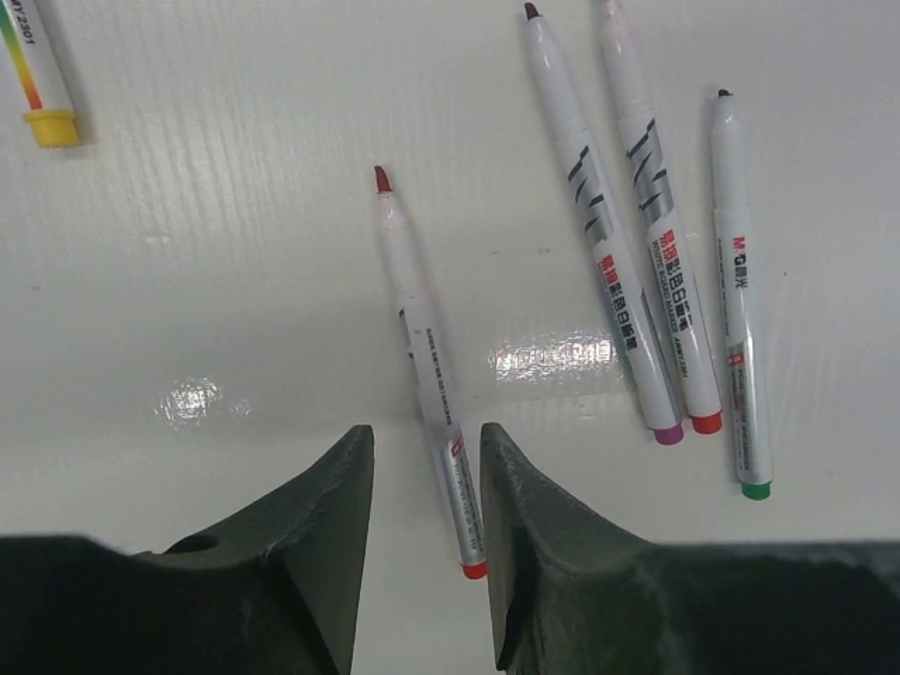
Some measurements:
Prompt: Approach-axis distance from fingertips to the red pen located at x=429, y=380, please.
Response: 20mm

